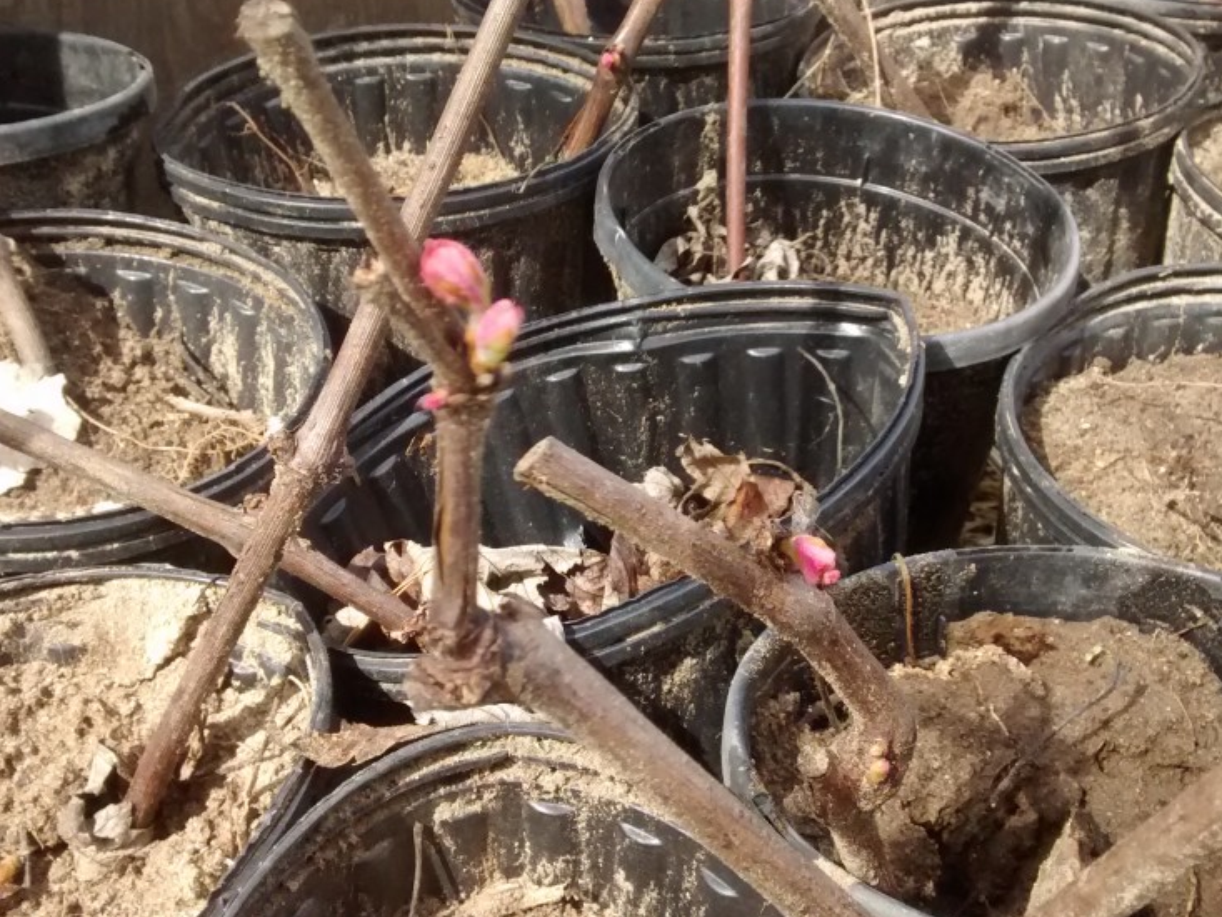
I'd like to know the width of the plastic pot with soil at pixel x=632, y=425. 18.9 cm.
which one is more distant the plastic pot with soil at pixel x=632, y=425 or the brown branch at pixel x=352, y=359 The plastic pot with soil.
